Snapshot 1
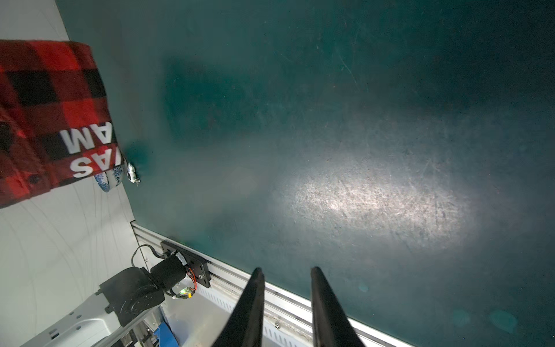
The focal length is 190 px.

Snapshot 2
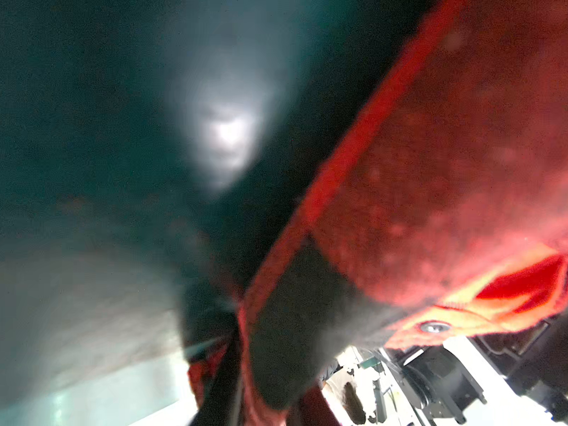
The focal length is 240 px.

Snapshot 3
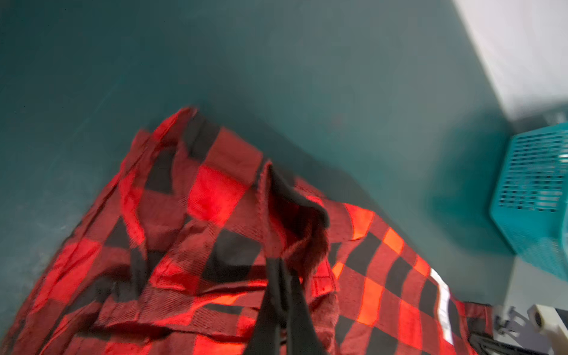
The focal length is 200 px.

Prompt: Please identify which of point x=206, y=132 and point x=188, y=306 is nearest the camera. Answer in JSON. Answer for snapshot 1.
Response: {"value": "point x=206, y=132"}

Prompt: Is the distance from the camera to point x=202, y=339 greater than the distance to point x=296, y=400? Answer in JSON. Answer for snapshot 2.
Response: {"value": true}

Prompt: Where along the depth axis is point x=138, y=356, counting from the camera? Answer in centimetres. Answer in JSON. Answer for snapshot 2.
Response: {"value_cm": 7.8}

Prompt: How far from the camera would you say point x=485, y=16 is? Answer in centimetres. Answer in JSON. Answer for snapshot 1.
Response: {"value_cm": 12.3}

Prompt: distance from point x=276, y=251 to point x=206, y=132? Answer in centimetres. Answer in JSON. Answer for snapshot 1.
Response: {"value_cm": 20.4}

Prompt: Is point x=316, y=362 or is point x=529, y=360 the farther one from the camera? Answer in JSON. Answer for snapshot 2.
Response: {"value": "point x=529, y=360"}

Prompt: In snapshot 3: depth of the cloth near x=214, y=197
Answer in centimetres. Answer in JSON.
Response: {"value_cm": 14.0}

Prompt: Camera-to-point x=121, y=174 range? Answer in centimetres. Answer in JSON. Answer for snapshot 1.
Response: {"value_cm": 51.4}

